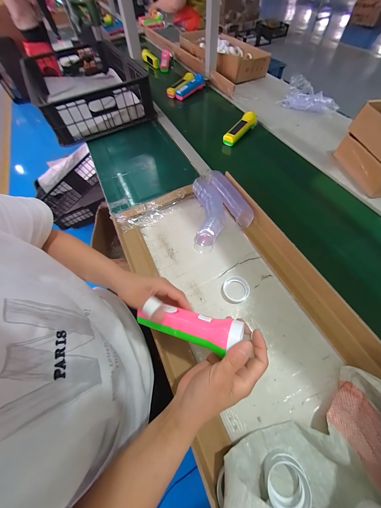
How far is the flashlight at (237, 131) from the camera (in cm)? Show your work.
Edge pixels: (255, 113), (225, 144)
Actual span ≈ 15.8 cm
Span in the image = √((255 − 225)² + (144 − 113)²) = 43 px
Focal length ≈ 190 px
Depth = focal length × actual span ÷ span in the image = 190 × 15.8 ÷ 43 = 69.8 cm
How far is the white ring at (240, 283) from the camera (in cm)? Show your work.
Edge pixels: (221, 290), (249, 290)
Actual span ≈ 6.1 cm
Span in the image = 249 − 221 = 28 px
Depth = focal length × actual span ÷ span in the image = 190 × 6.1 ÷ 28 = 41.4 cm
